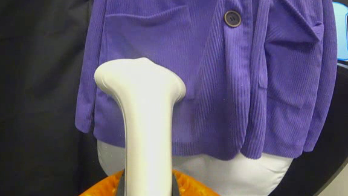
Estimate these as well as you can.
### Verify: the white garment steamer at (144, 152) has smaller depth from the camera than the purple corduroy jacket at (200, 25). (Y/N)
Y

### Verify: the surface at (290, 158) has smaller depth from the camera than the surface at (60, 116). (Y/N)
Y

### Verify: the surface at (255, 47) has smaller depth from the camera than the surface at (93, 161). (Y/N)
Y

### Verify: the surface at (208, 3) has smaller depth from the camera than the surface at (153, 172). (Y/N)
N

